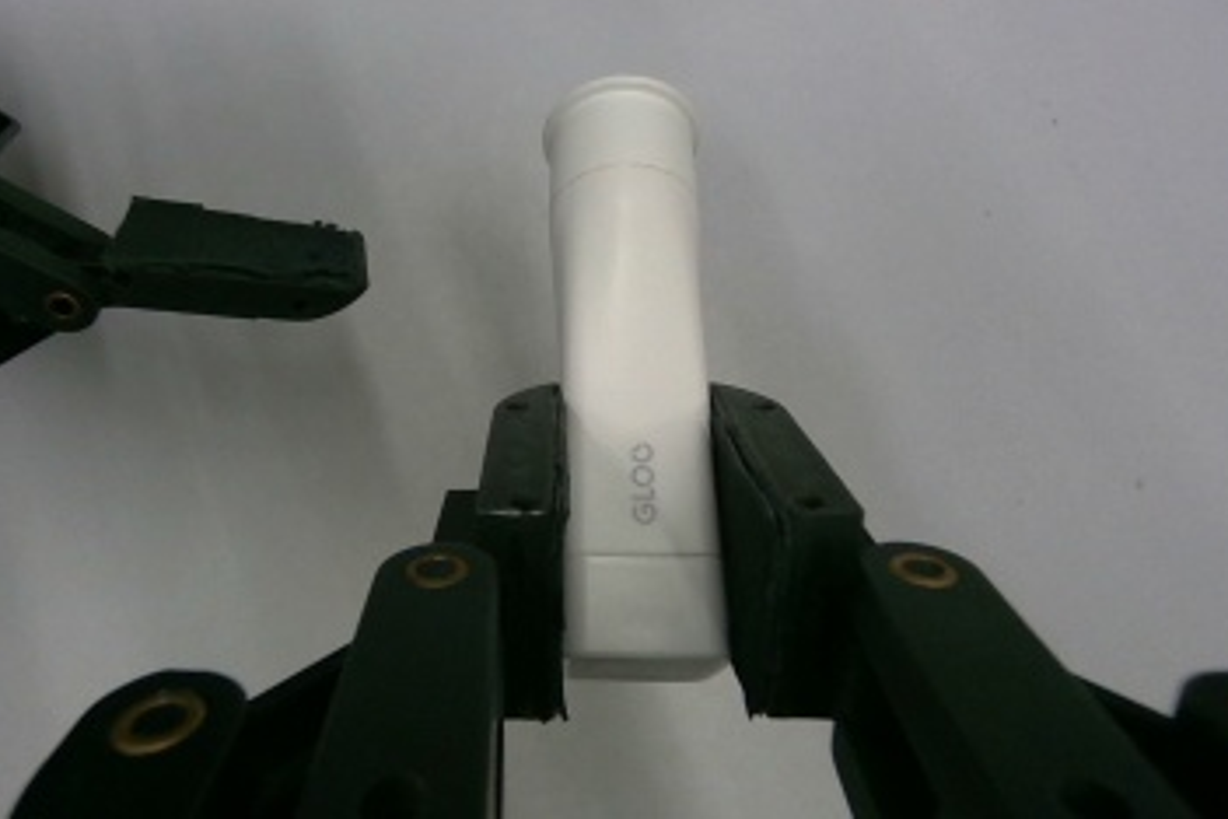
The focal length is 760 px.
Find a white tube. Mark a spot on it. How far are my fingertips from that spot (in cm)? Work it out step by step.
Where the fingertips would meet: pixel (625, 442), depth ≈ 11.2 cm
White tube: pixel (627, 383), depth ≈ 8.2 cm
Forward = object depth - fingertip depth = 8.2 - 11.2 = -3.0 cm
Right of the fingertips ≈ -0.2 cm
Down from the fingertips ≈ -0.8 cm
Straight-line distance = √(forward² + right² + down²) = √((-3.0)² + (-0.2)² + (-0.8)²) = 3.1 cm
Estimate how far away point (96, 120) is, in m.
0.209
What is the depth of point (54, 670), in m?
0.165
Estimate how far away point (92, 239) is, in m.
0.123
